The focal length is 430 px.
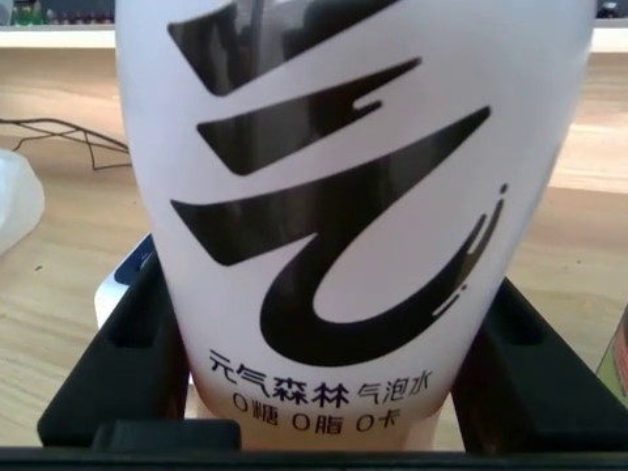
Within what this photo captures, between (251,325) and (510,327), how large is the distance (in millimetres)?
53

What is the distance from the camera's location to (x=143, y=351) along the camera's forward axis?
0.248 feet

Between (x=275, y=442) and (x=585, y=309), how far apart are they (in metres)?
0.34

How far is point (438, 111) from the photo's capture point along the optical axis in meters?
0.05

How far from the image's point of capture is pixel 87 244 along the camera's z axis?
1.327ft

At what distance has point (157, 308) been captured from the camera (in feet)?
0.29

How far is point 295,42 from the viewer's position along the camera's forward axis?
4.7cm

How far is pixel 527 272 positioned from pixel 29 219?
0.48 metres

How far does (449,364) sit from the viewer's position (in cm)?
8.1

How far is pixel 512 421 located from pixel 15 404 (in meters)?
0.28

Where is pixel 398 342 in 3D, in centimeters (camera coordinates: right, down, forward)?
(1.4, 1.7, 7.0)

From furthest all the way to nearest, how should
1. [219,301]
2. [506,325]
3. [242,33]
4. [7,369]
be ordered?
[7,369]
[506,325]
[219,301]
[242,33]

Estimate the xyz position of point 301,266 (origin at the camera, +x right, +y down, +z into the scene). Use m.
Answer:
(-0.002, 0.004, 0.061)

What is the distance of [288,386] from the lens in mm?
73

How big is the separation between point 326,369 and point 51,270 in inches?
14.89

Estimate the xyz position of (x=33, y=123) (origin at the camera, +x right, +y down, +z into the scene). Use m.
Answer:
(-0.454, -0.181, 0.647)

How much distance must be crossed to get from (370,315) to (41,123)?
754 millimetres

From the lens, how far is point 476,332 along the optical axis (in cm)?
8.5

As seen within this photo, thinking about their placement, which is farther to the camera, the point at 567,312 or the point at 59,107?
the point at 59,107

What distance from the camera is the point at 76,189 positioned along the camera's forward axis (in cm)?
51.5

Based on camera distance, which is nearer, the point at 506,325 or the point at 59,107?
the point at 506,325

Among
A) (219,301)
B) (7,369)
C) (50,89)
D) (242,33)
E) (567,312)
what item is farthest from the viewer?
(50,89)

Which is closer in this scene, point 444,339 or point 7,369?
point 444,339
